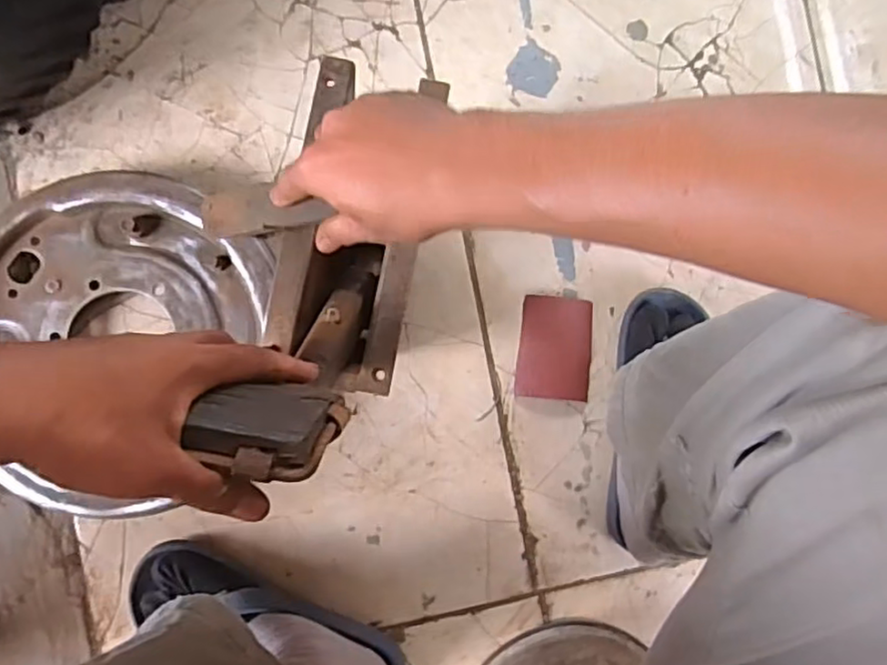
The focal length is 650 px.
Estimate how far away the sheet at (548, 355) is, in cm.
64.2
